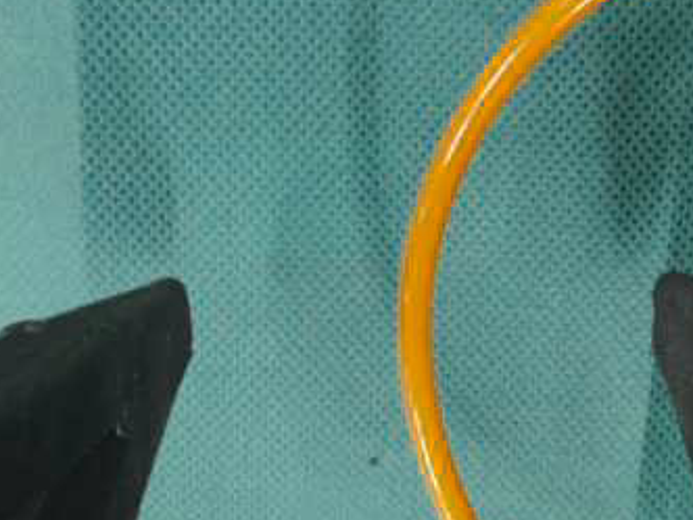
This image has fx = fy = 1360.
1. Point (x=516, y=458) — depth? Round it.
It's roughly 20 centimetres from the lens.
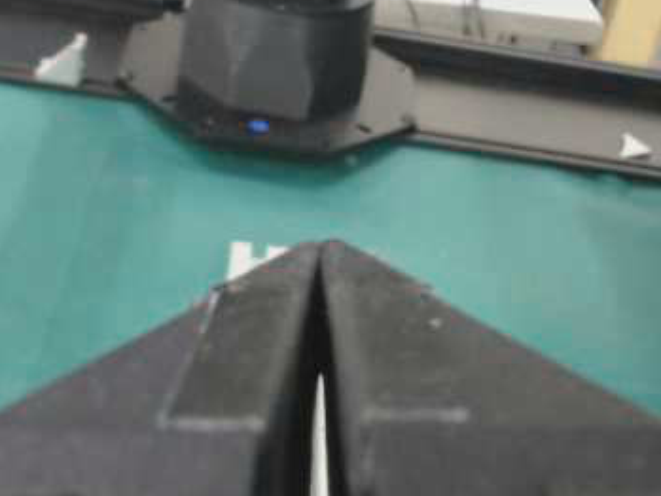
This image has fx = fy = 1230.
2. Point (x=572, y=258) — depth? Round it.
It's roughly 77 centimetres from the lens.
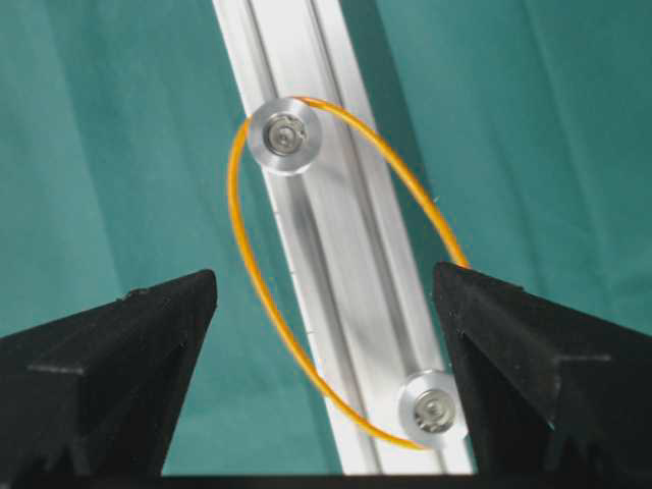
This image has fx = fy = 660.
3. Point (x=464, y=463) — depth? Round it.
It's roughly 31 centimetres from the lens.
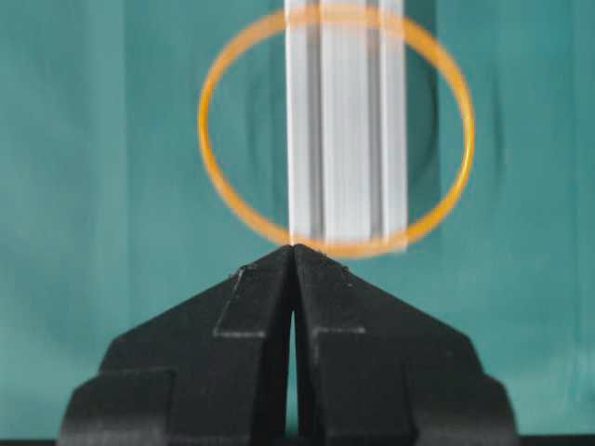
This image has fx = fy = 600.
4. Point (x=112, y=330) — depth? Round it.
It's roughly 34 centimetres from the lens.
